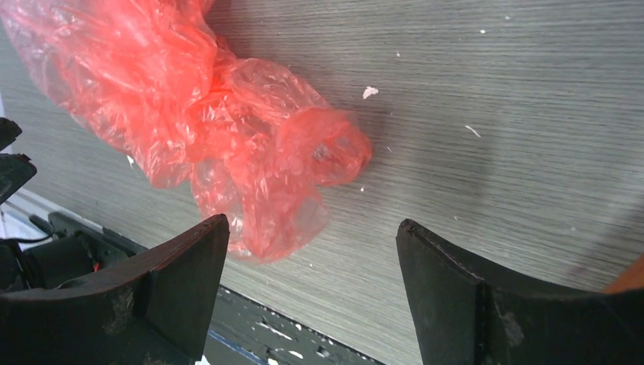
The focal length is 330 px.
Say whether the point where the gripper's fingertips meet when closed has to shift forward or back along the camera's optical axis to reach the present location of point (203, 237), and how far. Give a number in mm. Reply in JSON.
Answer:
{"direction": "back", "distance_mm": 30}

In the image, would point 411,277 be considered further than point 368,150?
No

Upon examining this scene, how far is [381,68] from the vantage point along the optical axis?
19.9 cm

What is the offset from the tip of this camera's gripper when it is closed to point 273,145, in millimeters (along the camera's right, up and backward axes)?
(-21, 40, -27)

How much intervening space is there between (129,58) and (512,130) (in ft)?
0.709

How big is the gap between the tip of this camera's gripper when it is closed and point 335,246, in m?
0.099

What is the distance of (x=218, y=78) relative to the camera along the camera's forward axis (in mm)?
190

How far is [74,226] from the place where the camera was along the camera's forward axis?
1.446 feet

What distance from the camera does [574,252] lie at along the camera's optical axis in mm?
169

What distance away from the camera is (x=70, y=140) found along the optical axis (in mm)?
413

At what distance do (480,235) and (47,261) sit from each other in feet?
1.497

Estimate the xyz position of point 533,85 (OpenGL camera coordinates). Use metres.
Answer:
(0.108, 0.050, -0.163)

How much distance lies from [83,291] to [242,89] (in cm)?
13.9

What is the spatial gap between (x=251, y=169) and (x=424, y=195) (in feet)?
0.346

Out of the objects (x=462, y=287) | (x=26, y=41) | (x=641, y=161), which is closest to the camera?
(x=462, y=287)

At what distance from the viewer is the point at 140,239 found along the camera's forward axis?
37.8 centimetres

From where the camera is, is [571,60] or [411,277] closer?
[411,277]

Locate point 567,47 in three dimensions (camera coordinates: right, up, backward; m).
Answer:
(0.118, 0.065, -0.153)

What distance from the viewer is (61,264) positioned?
389 millimetres

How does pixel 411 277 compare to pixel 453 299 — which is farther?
pixel 411 277

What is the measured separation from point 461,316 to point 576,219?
0.409ft

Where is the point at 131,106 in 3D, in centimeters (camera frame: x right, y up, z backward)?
(-11.2, 4.8, -19.5)

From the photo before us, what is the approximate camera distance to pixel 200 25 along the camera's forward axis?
7.51 inches

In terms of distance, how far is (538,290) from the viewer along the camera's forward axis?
68mm

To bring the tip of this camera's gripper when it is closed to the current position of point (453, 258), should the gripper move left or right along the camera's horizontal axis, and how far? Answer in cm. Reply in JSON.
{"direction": "right", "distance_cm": 4.3}

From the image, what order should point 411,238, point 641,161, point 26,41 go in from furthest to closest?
point 26,41 → point 641,161 → point 411,238

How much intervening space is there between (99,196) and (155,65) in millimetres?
293
